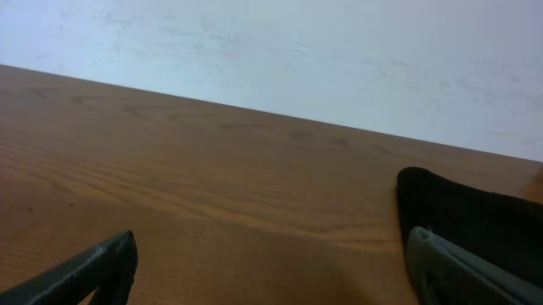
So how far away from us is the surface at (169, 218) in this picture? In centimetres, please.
Maybe 31.5 cm.
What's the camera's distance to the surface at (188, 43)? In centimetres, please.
Around 56.2 cm.
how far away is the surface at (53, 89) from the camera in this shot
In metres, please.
The camera is 0.563 m from the surface at (53, 89).
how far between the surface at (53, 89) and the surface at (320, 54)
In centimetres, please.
Close to 55.1 cm.
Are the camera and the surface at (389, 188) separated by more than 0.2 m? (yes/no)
yes
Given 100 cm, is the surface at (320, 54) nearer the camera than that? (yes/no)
yes
